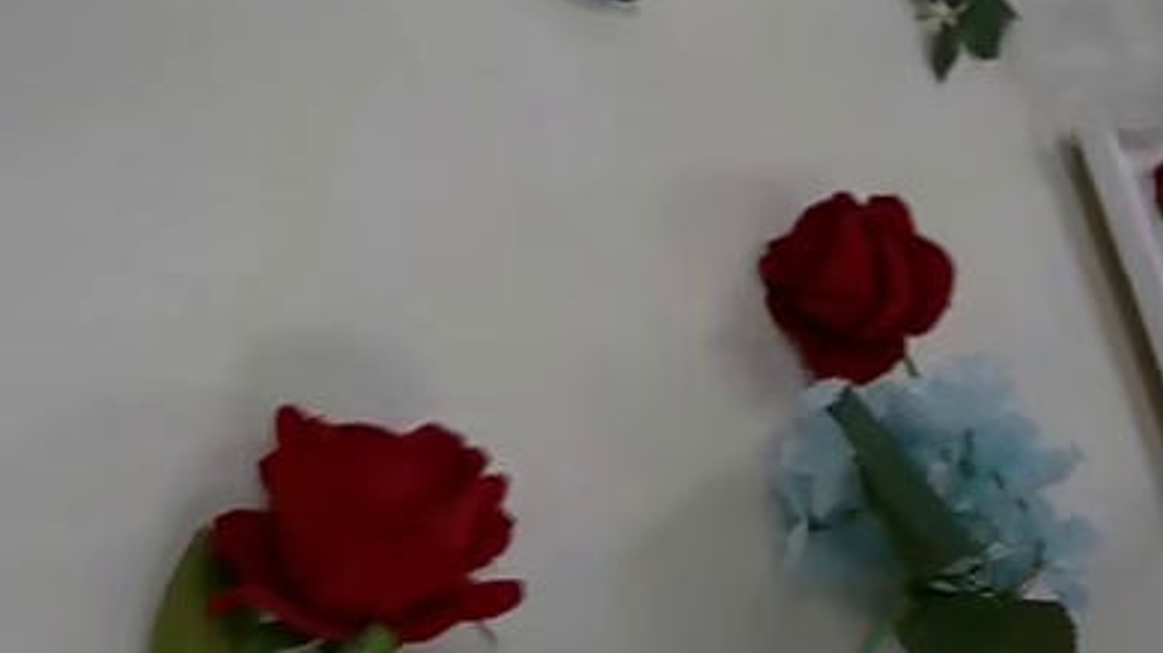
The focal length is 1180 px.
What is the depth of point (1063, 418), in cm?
75.5
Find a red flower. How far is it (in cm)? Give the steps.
Pixel: (341, 529)
Endpoints: (226, 513), (501, 548)
Span in pixels = sqrt((501 - 226)**2 + (548 - 513)**2) = 277 px
True span ~ 8.5 cm
Depth = focal length * true span / span in pixels = 1180 * 8.5 / 277 = 36.2 cm
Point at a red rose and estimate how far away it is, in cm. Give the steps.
Pixel: (848, 290)
Endpoints: (800, 218), (904, 345)
Span in pixels = sqrt((904 - 800)**2 + (345 - 218)**2) = 164 px
True span ~ 8.0 cm
Depth = focal length * true span / span in pixels = 1180 * 8.0 / 164 = 57.6 cm
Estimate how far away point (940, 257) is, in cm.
56.6
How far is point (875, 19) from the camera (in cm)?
73.5
